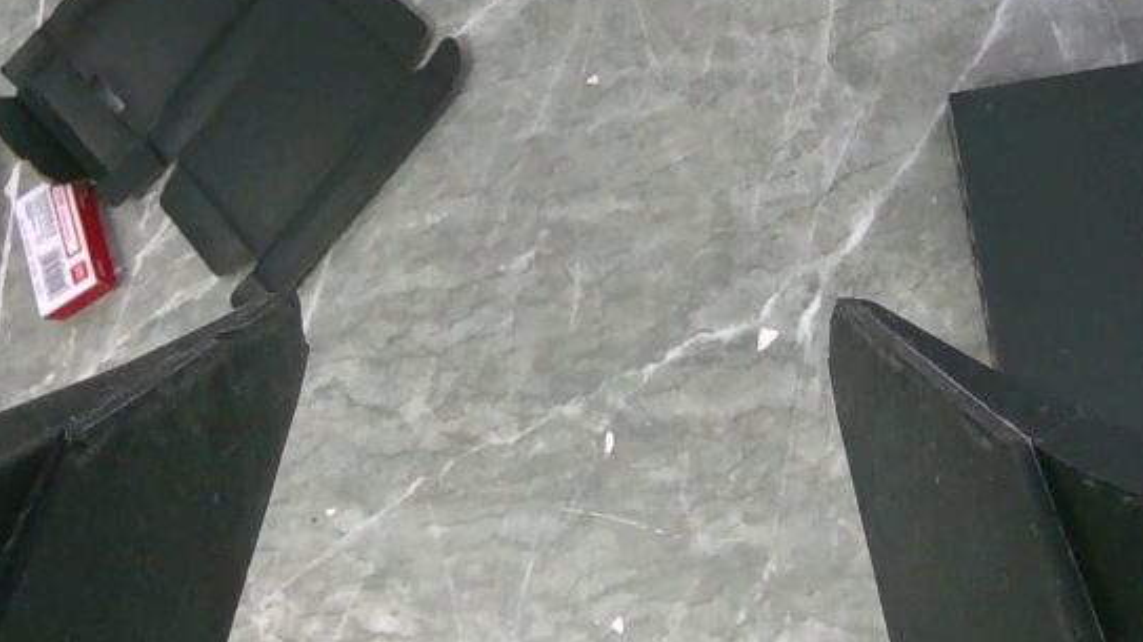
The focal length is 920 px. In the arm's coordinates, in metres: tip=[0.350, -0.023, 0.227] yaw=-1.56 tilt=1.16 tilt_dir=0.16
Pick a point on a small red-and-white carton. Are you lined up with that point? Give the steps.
Small red-and-white carton: pixel (55, 207)
Where the gripper would land if it went straight down: (772, 394)
Error right in the picture ≈ -0.357 m
Error up in the picture ≈ 0.097 m
Picture right, in the arm's axes = (cos(yaw), sin(yaw)) = (cos(-1.56), sin(-1.56)) = (0.011, -1.000)
Picture up, in the arm's axes = (-sin(yaw), cos(yaw)) = (1.000, 0.011)
Move = error right · picture right + error up · picture up = -0.357 · (0.011, -1.000) + 0.097 · (1.000, 0.011) = (0.093, 0.358) m
Target = tip + move = (0.350, -0.023) + (0.093, 0.358) = (0.443, 0.335) m
Length of the move = √(0.093² + 0.358²) = 0.370 m
Lined up (within 0.02 m)? 0.370 ≥ 0.02, so no
